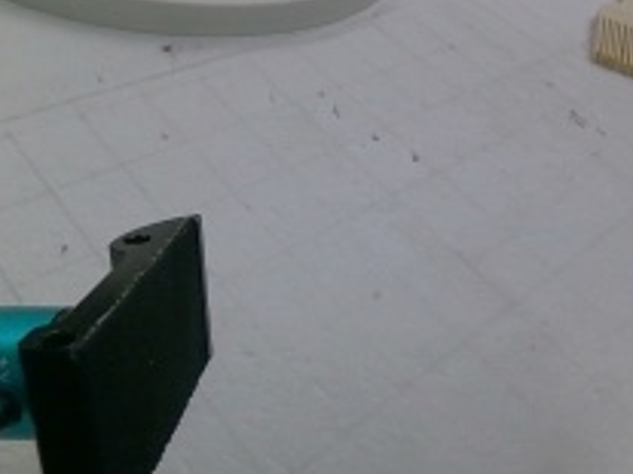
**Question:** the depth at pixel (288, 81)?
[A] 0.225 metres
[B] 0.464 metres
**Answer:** A

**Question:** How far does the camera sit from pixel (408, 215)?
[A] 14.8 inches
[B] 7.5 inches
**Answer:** B

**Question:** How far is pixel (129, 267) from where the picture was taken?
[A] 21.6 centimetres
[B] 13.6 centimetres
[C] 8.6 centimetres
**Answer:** C

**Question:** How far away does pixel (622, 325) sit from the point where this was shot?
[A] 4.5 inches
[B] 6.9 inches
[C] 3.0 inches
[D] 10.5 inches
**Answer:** B

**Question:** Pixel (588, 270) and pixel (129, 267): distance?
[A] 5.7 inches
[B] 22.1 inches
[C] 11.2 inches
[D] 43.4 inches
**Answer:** A

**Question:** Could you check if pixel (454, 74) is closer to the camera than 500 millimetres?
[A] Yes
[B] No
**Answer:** A

